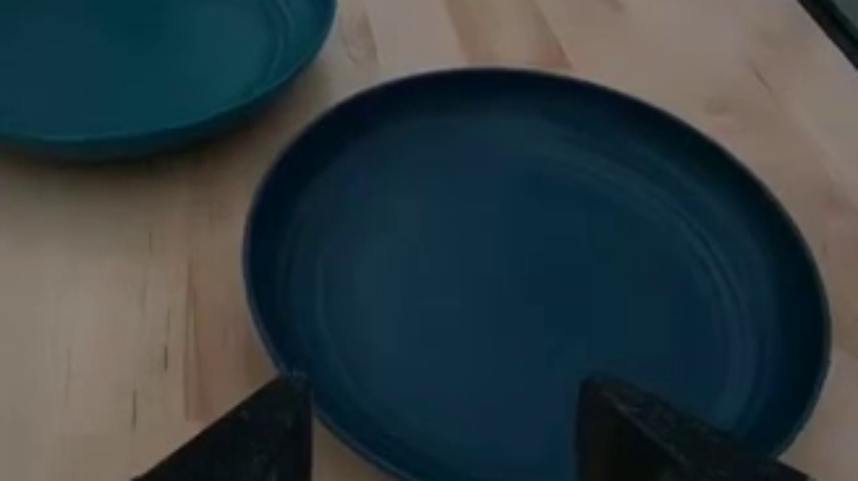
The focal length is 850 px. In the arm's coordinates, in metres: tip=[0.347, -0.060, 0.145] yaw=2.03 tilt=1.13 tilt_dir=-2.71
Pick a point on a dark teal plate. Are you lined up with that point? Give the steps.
Dark teal plate: at (532, 278)
Spot straight below the gripper: below the image
Gap right in the image ≈ 0.051 m
Gap up in the image ≈ 0.155 m
Image right, in the arm's axes = (cos(yaw), sin(yaw)) = (cos(2.03), sin(2.03)) = (-0.443, 0.896)
Image up, in the arm's axes = (-sin(yaw), cos(yaw)) = (-0.896, -0.443)
Move = gap right × image right + gap up × image up = 0.051 × (-0.443, 0.896) + 0.155 × (-0.896, -0.443) = (-0.161, -0.023) m
New position = tip + move = (0.347, -0.060) + (-0.161, -0.023) = (0.186, -0.083) m
Distance to move = √((-0.161)² + (-0.023)²) = 0.163 m
Lined up (within 0.02 m)? 0.163 ≥ 0.02, so no
